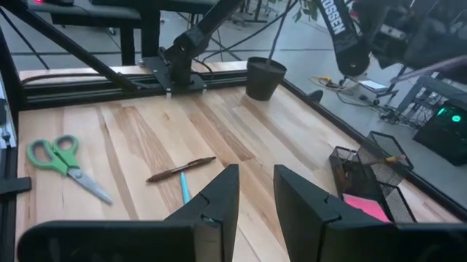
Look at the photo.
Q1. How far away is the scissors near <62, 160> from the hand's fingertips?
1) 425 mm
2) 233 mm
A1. 1) 425 mm

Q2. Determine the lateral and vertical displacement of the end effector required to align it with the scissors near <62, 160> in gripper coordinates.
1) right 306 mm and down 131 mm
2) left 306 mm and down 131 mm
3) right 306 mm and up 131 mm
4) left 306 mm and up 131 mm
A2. 2) left 306 mm and down 131 mm

